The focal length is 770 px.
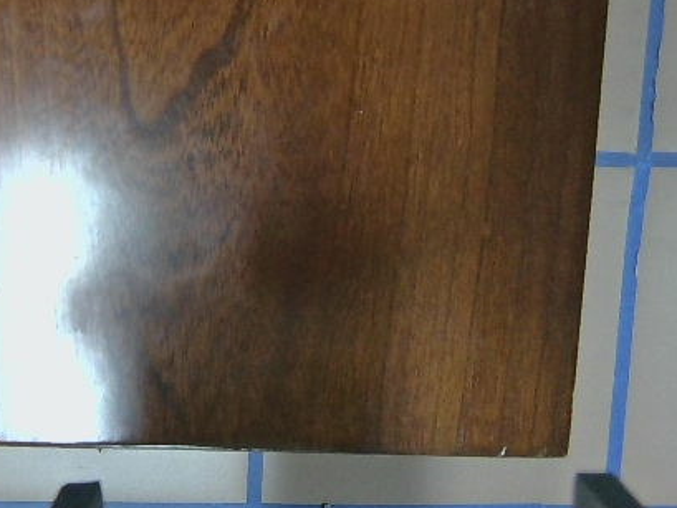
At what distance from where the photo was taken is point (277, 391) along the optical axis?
28.3cm

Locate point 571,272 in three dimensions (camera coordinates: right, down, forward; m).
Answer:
(0.085, 0.006, 0.288)

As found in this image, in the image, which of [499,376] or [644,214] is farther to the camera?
[644,214]

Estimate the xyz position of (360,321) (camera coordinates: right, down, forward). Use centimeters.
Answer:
(0.8, 2.5, 28.2)

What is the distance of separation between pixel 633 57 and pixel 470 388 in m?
0.303

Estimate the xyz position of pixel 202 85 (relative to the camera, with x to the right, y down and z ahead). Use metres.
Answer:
(-0.047, -0.059, 0.263)

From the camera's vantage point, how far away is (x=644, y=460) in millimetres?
546

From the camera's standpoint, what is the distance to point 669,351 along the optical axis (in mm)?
534

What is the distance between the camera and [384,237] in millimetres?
278

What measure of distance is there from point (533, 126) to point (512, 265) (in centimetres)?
5.1

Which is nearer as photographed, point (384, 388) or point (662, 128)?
point (384, 388)

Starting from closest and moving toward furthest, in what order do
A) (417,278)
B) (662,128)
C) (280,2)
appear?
1. (280,2)
2. (417,278)
3. (662,128)

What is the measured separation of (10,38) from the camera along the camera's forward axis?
0.253 meters

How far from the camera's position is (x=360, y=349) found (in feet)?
0.932

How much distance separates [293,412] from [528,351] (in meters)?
0.089

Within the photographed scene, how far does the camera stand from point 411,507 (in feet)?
1.751

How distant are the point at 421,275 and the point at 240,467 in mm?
286

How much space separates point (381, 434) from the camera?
29.0 centimetres

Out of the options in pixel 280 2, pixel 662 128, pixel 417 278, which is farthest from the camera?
pixel 662 128

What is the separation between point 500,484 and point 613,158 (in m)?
0.230

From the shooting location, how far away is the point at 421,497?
533mm

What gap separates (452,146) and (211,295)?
0.102m

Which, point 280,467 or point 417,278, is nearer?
point 417,278
